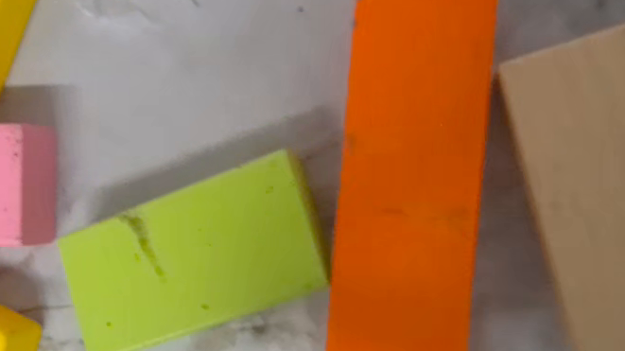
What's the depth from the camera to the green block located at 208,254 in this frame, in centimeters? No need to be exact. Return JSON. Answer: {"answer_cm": 14}
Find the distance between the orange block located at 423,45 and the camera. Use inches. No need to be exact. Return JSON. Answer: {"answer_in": 5}
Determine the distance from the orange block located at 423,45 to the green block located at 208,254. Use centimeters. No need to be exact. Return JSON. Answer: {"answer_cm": 6}
